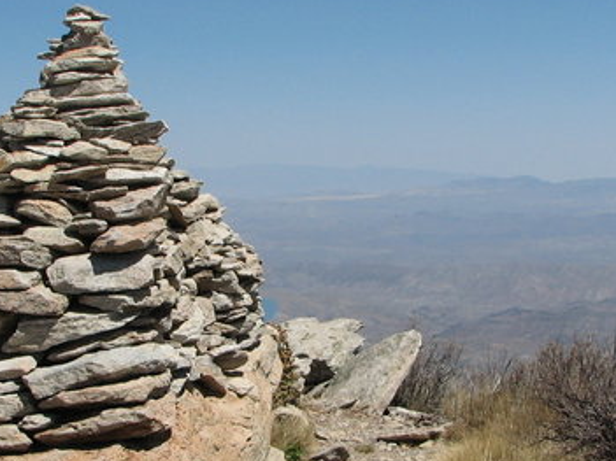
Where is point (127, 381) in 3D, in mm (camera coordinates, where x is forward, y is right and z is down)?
(6331, -1526, 1276)

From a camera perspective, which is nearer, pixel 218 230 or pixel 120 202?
pixel 120 202

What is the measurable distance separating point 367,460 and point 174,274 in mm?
6232

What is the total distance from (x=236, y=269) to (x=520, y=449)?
480cm

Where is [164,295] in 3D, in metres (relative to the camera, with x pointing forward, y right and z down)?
(6.89, -1.31, 0.60)

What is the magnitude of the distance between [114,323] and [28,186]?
1612mm

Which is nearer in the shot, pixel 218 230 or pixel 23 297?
pixel 23 297

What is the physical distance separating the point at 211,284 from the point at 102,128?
95.5 inches

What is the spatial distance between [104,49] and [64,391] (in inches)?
188

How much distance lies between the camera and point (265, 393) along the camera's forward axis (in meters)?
8.99

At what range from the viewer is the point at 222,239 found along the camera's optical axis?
1031 centimetres

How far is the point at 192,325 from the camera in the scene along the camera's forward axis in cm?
769

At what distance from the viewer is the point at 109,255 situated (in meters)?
6.78

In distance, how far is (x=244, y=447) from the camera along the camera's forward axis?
682 cm

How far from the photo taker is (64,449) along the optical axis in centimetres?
598

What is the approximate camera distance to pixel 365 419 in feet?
47.2

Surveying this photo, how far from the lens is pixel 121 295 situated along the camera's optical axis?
661 centimetres

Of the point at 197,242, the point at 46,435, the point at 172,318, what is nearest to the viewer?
the point at 46,435

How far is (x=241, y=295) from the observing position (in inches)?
394

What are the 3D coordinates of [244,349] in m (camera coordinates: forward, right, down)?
(9.82, -0.83, 1.54)

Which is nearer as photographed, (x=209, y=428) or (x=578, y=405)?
(x=209, y=428)

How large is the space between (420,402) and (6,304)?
1177cm

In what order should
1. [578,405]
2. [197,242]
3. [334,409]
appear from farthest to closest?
[334,409] → [578,405] → [197,242]
